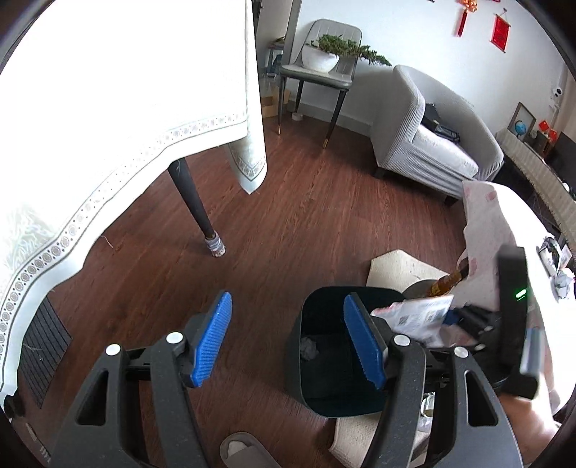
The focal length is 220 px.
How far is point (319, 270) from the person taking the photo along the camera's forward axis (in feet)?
2.36

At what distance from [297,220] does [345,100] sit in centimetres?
113.6

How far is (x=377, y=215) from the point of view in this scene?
36.86 inches

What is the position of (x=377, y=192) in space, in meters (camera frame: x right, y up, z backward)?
(0.465, 0.235, -1.045)

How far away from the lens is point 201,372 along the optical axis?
2.68 inches

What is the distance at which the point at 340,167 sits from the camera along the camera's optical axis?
112.4cm

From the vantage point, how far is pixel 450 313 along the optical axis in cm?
18.5

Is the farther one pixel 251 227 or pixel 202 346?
pixel 251 227

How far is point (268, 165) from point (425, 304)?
97.8cm

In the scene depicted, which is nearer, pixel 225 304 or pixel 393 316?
pixel 225 304

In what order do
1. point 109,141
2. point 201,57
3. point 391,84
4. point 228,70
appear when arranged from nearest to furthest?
point 109,141, point 201,57, point 228,70, point 391,84

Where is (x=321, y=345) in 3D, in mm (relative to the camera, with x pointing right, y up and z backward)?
(94, -290, -546)

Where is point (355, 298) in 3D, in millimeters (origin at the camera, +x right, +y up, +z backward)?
(36, -31, -107)

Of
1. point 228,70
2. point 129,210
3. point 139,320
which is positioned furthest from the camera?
point 129,210

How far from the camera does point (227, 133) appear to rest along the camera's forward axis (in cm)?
29.6

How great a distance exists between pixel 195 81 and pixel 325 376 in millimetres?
662

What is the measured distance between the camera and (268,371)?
504 millimetres

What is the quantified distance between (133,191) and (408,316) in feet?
1.04

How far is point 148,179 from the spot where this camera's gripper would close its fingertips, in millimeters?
219

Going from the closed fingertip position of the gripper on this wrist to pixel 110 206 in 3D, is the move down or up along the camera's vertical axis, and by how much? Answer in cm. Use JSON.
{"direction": "up", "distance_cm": 6.8}

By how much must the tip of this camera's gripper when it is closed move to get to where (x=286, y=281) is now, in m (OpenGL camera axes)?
(-0.001, -0.098, -0.544)

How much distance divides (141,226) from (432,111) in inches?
65.81

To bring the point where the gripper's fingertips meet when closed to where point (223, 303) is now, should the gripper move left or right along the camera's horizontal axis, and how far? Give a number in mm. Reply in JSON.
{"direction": "left", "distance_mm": 32}

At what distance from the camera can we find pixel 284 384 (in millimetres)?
486

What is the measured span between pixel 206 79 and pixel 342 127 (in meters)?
1.54

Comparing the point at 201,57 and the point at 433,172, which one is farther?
the point at 433,172

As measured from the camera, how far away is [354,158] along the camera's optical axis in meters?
1.22
